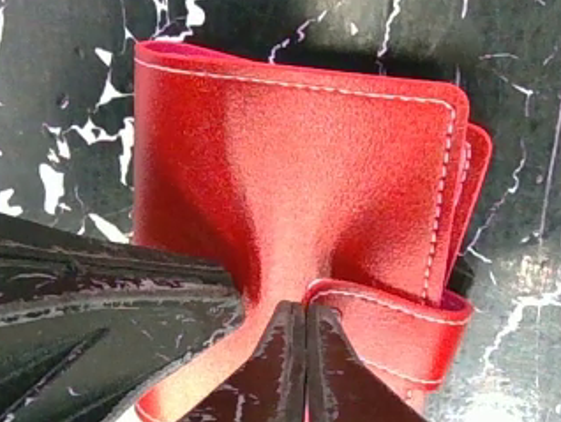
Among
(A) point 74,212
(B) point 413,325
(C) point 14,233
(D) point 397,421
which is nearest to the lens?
(D) point 397,421

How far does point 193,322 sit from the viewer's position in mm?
153

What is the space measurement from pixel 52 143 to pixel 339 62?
0.268ft

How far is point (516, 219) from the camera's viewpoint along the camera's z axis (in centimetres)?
15.2

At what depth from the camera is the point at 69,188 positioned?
189mm

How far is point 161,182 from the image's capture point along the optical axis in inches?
6.35

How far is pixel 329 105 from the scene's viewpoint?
0.455ft

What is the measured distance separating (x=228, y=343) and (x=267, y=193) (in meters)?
0.043

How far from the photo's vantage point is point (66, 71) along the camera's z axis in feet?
0.574

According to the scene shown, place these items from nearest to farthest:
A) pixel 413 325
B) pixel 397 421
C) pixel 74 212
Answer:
pixel 397 421
pixel 413 325
pixel 74 212

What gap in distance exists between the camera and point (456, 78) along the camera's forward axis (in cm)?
14.4

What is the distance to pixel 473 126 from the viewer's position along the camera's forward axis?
0.144 m

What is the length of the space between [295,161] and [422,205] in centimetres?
2.8

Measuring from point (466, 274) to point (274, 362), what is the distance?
71mm

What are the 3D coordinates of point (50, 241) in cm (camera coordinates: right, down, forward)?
(-4.4, 0.6, 13.6)

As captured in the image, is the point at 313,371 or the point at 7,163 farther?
the point at 7,163

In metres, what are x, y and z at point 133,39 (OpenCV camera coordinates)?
(-0.034, -0.040, 0.165)

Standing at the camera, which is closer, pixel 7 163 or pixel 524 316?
pixel 524 316

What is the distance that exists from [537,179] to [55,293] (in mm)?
100

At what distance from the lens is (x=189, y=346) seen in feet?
0.516

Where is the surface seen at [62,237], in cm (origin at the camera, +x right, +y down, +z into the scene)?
(-4.3, 0.5, 13.9)
